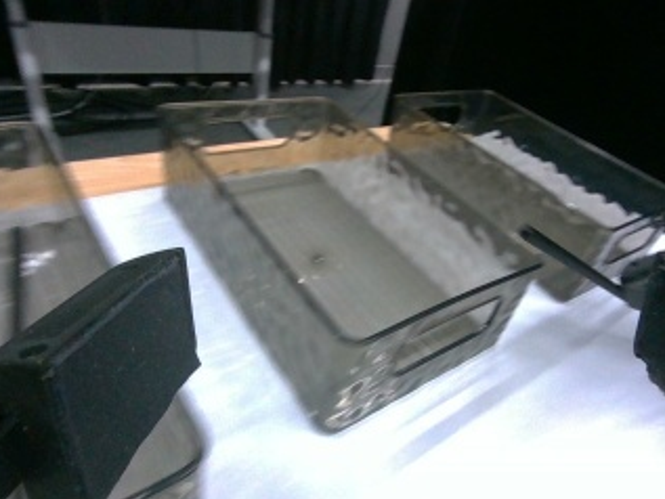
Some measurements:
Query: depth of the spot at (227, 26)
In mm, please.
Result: 2036 mm
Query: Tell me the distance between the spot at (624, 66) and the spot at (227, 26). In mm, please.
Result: 1642 mm
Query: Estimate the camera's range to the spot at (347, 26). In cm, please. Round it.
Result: 233 cm
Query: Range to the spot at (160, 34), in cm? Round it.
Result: 152 cm
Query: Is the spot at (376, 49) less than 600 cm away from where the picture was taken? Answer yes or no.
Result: yes
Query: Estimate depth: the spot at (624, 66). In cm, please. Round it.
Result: 97 cm
